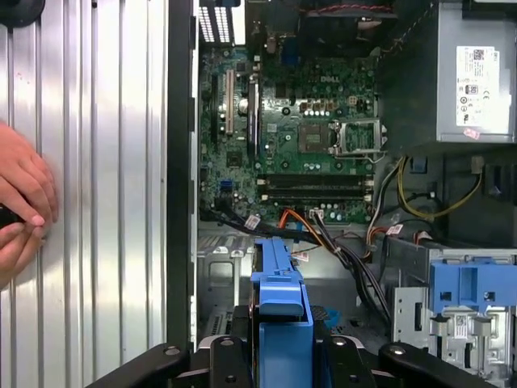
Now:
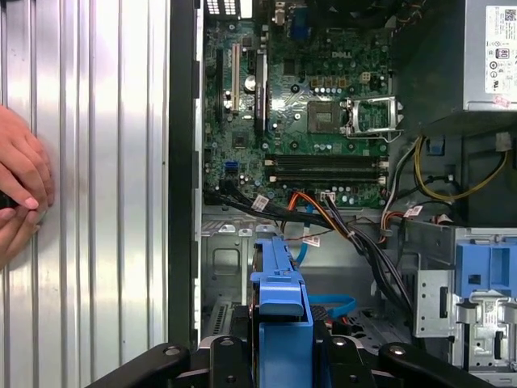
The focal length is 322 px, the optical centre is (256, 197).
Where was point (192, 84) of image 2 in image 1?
[188, 119]
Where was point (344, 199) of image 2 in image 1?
[332, 215]
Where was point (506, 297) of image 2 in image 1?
[475, 311]
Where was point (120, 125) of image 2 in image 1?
[121, 144]
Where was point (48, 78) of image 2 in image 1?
[52, 99]
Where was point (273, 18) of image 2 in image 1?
[265, 45]
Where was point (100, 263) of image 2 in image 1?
[102, 274]
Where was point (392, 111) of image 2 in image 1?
[377, 133]
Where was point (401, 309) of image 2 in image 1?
[382, 321]
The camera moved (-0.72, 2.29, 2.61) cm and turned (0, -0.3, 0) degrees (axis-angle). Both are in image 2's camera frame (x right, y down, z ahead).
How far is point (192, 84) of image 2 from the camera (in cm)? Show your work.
Same point in image 1: (188, 119)
Lens distortion: small
Without the rotation = (188, 119) rotated by (0, 0.3, 0) degrees = (190, 119)
Disparity in y = 119 − 84 = 35 px
Pixels from centre = 119 − 197 = -78 px
Depth = (focal length × move down − pixels from centre × move ahead) / disparity = (322 × 2.29 − (-78) × 2.61) / 35 = (737.38 − (-203.58)) / 35 = 940.96 / 35 = 26.9 cm
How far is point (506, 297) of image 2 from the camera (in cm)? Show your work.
Same point in image 1: (475, 311)
Lens distortion: small
Without the rotation = (475, 311) rotated by (0, 0.3, 0) degrees = (477, 311)
Disparity in x = 477 − 506 = -29 px
Pixels from centre = 477 − 256 = 221 px
Depth = (focal length × move right − pixels from centre × move ahead) / disparity = (322 × (-0.72) − 221 × 2.61) / (-29) = (-231.84 − 576.81) / (-29) = -808.65 / (-29) = 27.9 cm
